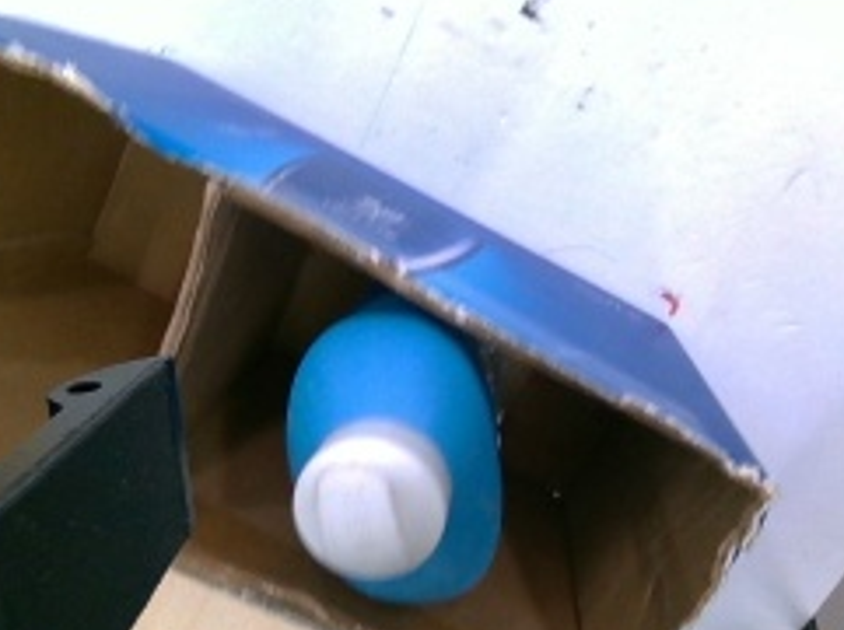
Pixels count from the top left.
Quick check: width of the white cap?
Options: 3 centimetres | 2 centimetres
3 centimetres
